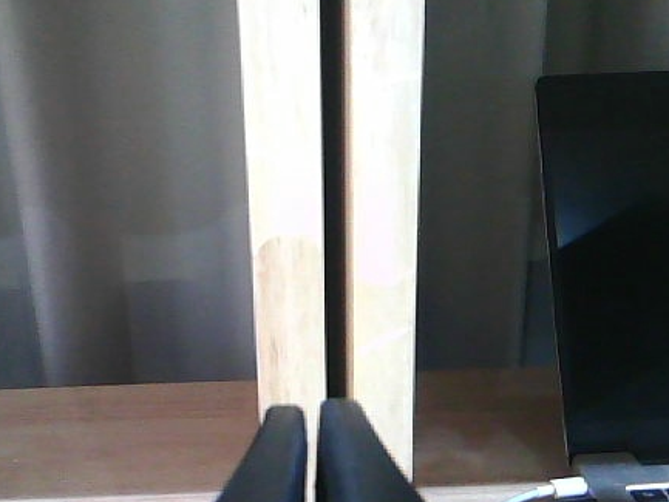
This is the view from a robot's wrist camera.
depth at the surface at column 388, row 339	20 centimeters
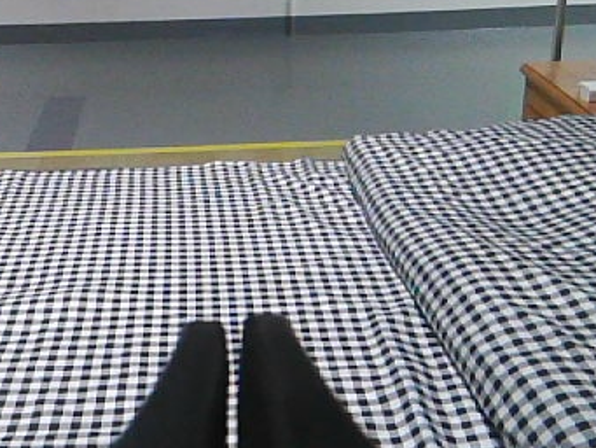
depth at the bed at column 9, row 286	111 centimeters
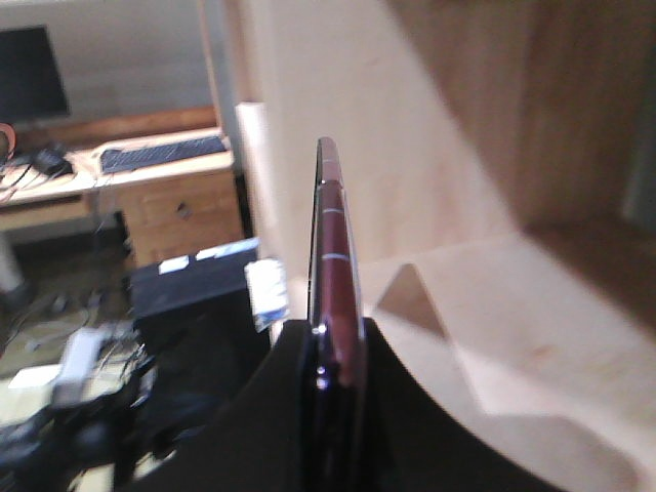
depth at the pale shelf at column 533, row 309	36 centimeters
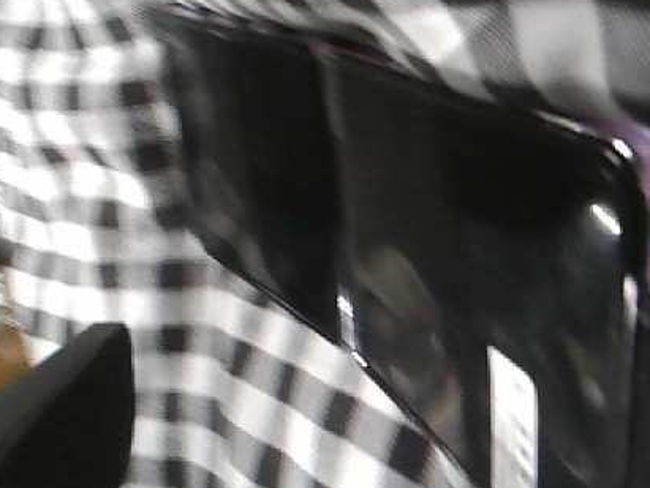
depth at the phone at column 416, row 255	14 centimeters
